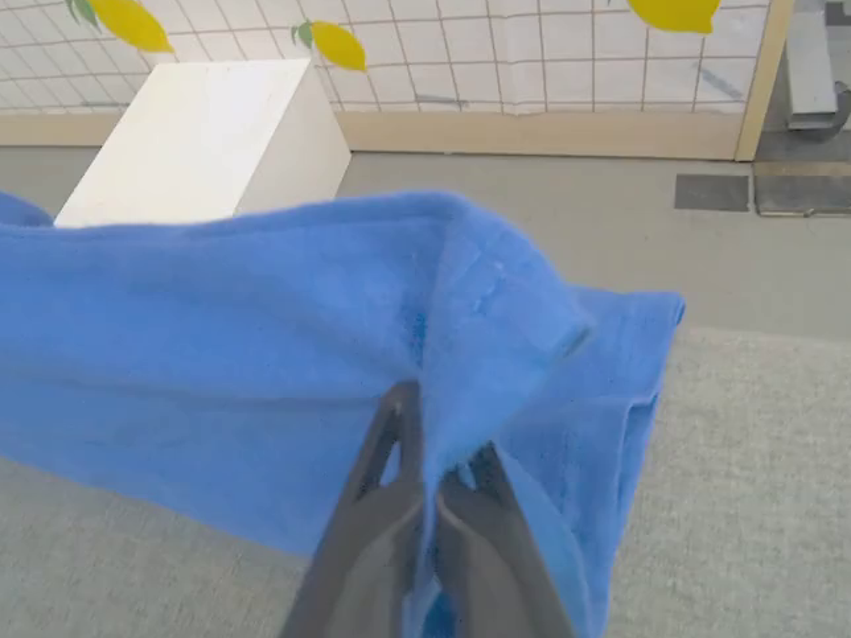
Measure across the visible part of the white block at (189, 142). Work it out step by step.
True span ≈ 28.4 cm
Edges: (103, 145), (342, 137)
Span in pixels = √((342 - 103)² + (145 - 137)²) = 239 px
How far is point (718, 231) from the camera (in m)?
0.668
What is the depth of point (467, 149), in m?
0.802
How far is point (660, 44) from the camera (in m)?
0.619
